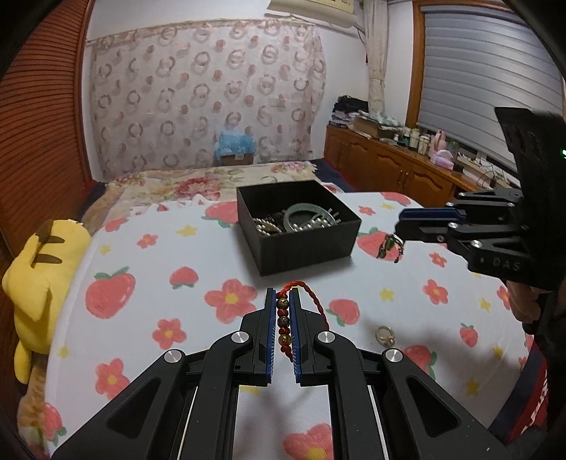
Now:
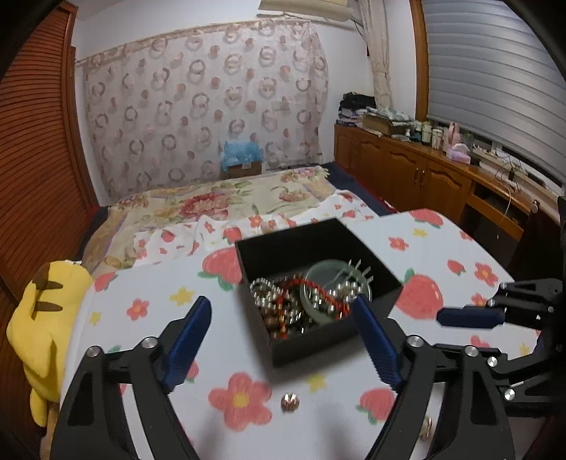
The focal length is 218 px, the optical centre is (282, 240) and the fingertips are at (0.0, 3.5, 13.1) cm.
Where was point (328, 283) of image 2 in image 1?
[305, 223]
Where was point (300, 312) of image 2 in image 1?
[283, 232]
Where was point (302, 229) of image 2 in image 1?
[288, 185]
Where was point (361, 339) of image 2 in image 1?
[327, 264]
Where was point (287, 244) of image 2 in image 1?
[276, 194]
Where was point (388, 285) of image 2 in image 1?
[350, 219]
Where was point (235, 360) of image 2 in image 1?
[229, 272]
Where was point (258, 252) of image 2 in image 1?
[253, 197]
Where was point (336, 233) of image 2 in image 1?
[314, 191]
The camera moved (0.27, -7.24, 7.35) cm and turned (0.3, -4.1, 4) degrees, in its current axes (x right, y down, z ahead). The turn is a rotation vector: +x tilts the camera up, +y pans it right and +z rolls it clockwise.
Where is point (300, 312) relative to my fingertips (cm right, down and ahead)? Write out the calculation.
In image 1: (283, 232)
Lens distortion: small
With the camera's turn undone = (283, 232) rotated by (-0.3, 4.1, -4) degrees = (298, 233)
Shift in y = 233 - 312 = -79 px
Pixels from centre = 233 - 240 = -7 px
Depth = (focal length × move down - pixels from centre × move ahead) / shift = (218 × (-7.24) - (-7) × 7.35) / (-79) = (-1578.32 - (-51.45)) / (-79) = -1526.87 / (-79) = 19.3 cm
Right of the camera ≈ 1.6 cm
Down from the camera ≈ 6.6 cm
Offset = (right, down, depth) - fingertips = (1.6, 6.6, 19.3) - (0.0, 3.5, 13.1) = (1.6, 3.1, 6.2) cm
Between the fingers? no
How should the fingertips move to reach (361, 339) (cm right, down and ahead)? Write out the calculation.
In image 1: (327, 264)
Lens distortion: too large to triangulate
Estimated depth ≈ 19.2 cm
Right of the camera ≈ 7.8 cm
Down from the camera ≈ 9.9 cm
Offset = (right, down, depth) - fingertips = (7.8, 9.9, 19.2) - (0.0, 3.5, 13.1) = (7.8, 6.4, 6.1) cm
Between the fingers? no
